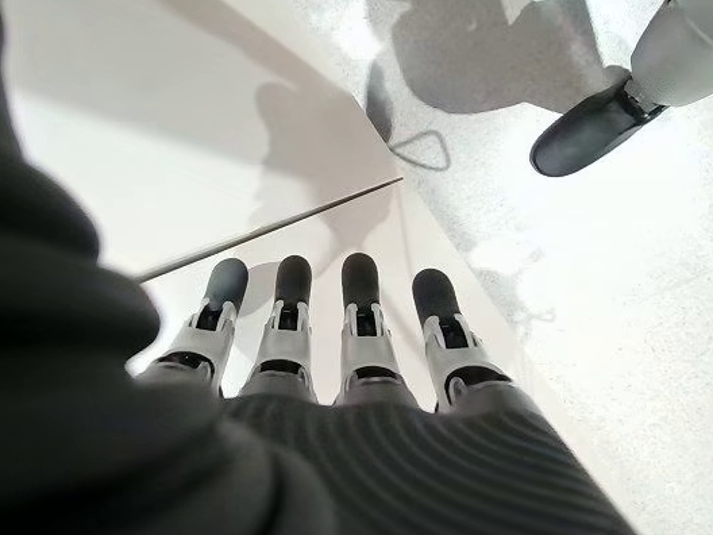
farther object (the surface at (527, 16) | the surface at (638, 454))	the surface at (638, 454)
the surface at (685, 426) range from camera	0.595 m
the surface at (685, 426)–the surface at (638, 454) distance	0.071 m
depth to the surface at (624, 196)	0.541 m
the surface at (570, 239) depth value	0.568 m
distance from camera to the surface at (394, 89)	0.572 m
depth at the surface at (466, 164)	0.575 m
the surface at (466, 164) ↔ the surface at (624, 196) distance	0.186 m
